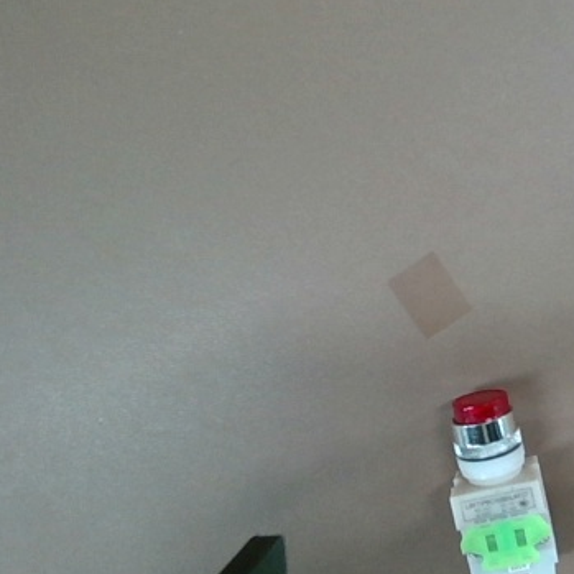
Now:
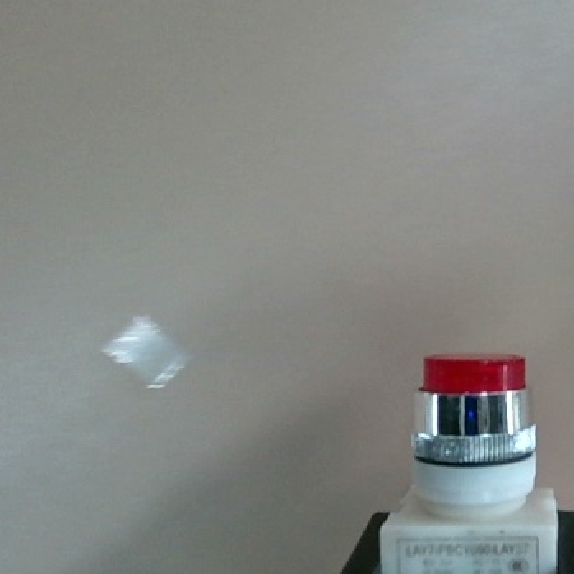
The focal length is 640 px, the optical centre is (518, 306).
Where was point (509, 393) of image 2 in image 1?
moved
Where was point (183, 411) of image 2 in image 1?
[461, 374]
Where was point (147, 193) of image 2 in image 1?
[483, 112]
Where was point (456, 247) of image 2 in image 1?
out of view
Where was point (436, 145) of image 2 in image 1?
out of view
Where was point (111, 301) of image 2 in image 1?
[414, 230]
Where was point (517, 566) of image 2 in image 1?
moved
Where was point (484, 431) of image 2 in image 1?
moved
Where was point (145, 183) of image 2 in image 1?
[484, 100]
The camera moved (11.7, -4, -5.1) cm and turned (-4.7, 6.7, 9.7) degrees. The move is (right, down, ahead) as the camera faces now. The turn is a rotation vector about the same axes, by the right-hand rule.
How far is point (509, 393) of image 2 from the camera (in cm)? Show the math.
Same point in image 1: it moved, so can't triangulate
Depth by eye: about 14.1 cm
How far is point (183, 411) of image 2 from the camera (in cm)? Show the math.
Same point in image 1: (461, 374)
Lens distortion: small
With the camera's turn undone = (461, 374) rotated by (4.7, -6.7, -9.7) degrees = (393, 337)
Shift in x = 393 - 183 = 210 px
Pixels from centre = 393 - 518 = -125 px
Depth = (focal length * move right - pixels from centre * move ahead) / shift = (640 * 11.7 - (-125) * (-5.1)) / 210 = (7488 - 637.5) / 210 = 6850.5 / 210 = 32.6 cm
